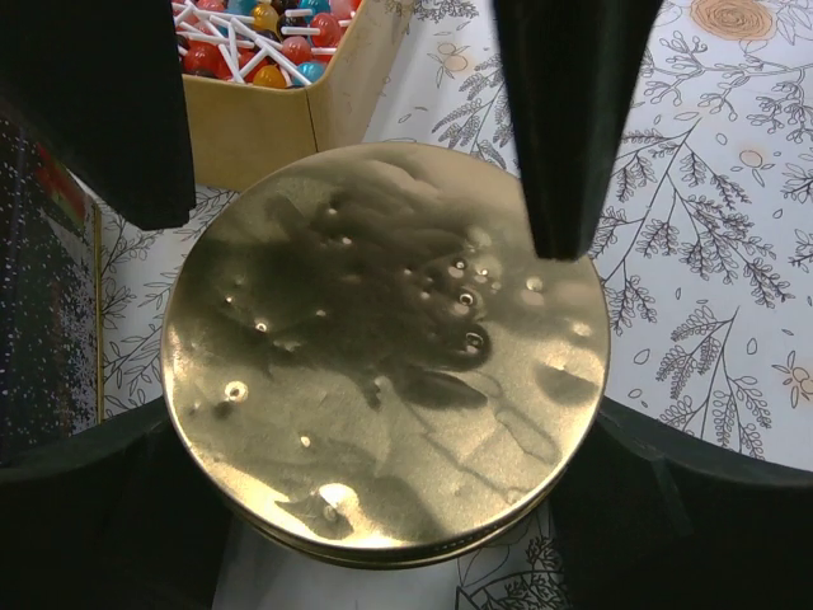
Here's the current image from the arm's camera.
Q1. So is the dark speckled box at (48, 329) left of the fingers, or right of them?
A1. left

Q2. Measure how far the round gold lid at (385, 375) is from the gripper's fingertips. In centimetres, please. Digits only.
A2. 6.5

